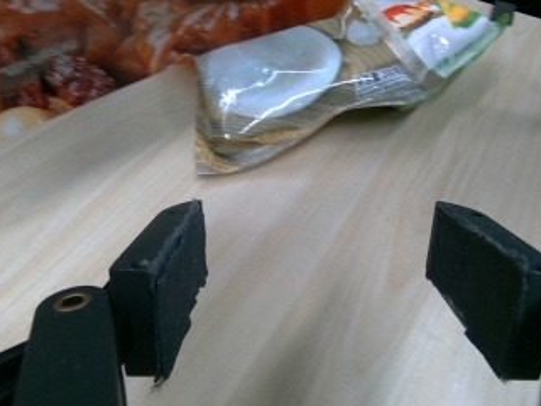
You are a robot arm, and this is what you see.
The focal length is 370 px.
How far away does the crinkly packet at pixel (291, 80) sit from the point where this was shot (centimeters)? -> Its depth is about 21.3 centimeters.
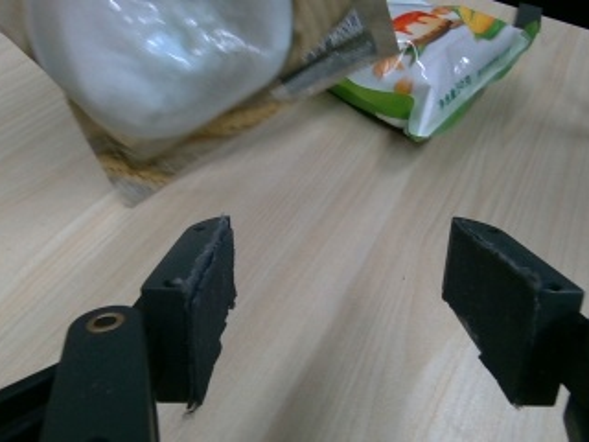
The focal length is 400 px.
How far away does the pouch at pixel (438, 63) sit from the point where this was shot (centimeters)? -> Its depth is about 21.1 centimeters.
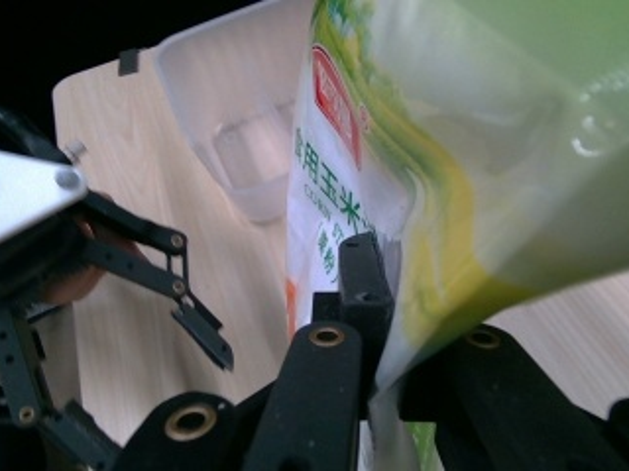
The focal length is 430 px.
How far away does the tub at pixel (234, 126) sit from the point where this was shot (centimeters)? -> Its depth is about 40.4 centimeters.
